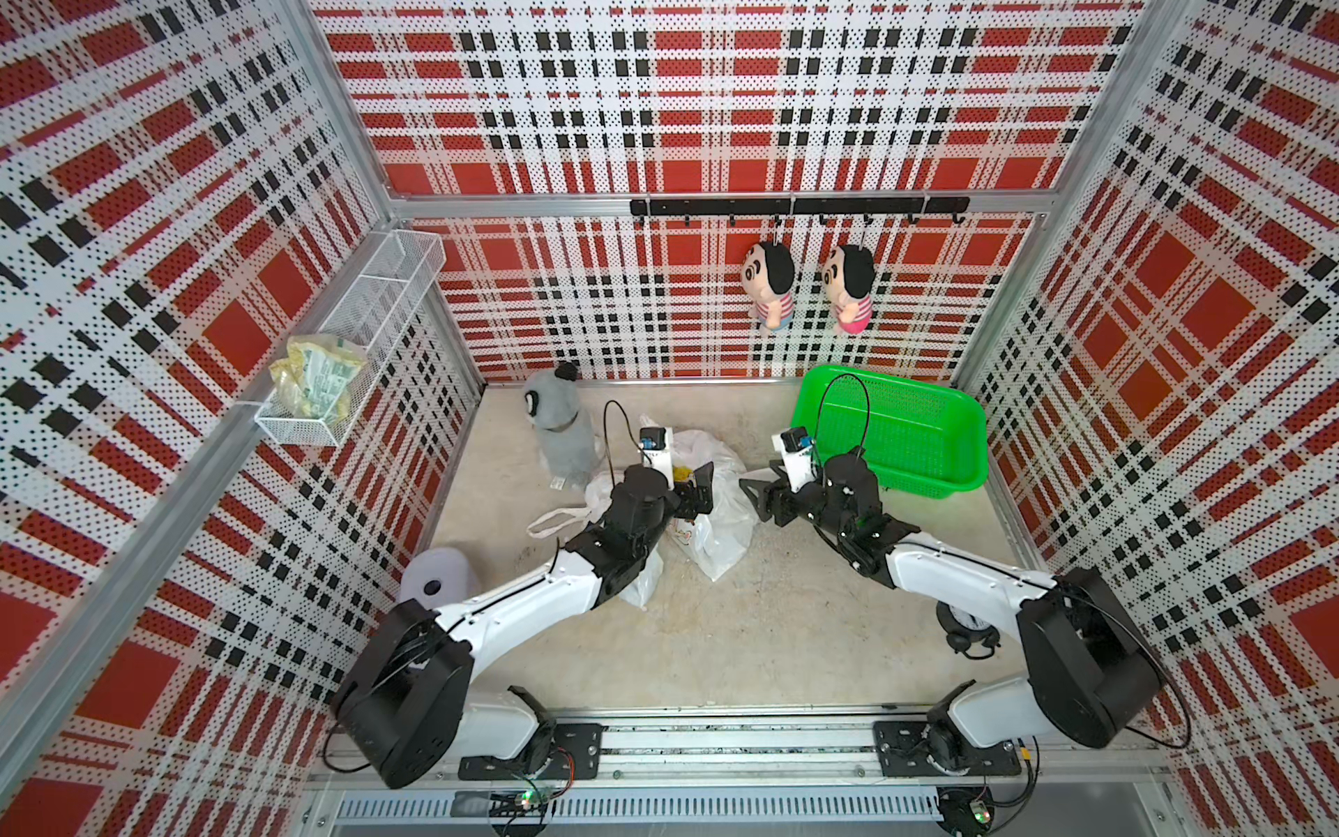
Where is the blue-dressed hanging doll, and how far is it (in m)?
(768, 266), 0.928 m
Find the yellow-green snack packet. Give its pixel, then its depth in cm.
(314, 376), 63.8 cm
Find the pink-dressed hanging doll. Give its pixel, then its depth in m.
(849, 275), 0.940 m
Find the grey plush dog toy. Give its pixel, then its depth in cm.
(566, 441), 100.7 cm
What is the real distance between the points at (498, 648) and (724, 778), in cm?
44.5
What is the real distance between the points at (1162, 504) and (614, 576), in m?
0.787
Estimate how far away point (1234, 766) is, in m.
0.645
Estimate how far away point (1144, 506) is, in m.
0.766
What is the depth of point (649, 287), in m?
1.087
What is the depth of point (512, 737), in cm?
60.6
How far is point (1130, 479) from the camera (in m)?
0.791
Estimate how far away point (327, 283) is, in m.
0.783
